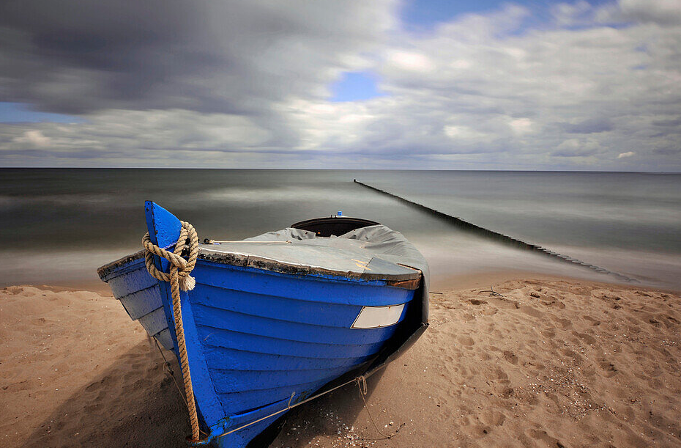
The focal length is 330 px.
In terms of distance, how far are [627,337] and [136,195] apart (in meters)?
46.7

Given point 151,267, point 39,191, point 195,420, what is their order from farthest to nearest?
1. point 39,191
2. point 195,420
3. point 151,267

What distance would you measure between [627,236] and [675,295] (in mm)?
11584

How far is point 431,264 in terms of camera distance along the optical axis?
11.5m

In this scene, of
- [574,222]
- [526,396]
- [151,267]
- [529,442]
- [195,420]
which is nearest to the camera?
[151,267]

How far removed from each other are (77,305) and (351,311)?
6.36 metres

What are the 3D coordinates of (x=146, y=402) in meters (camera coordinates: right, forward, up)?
(-2.38, 4.03, -2.17)

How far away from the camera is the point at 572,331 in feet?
18.5

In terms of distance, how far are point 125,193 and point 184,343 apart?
50187 millimetres

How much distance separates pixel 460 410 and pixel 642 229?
22485 mm

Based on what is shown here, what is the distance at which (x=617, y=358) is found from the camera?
486 cm

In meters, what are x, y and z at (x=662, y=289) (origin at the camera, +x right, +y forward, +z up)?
(8.29, 8.86, -1.69)

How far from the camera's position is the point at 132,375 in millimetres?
4505

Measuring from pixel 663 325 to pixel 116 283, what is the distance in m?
8.06

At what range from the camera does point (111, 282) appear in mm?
3172

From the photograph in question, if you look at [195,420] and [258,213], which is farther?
[258,213]

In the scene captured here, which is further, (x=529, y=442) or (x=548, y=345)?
(x=548, y=345)

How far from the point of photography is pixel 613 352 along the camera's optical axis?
5.02m

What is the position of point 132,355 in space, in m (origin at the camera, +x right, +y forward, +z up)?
(-3.14, 4.95, -1.99)

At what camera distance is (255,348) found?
9.48 feet

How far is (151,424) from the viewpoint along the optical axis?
3715 mm

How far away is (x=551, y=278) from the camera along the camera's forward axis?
985 centimetres
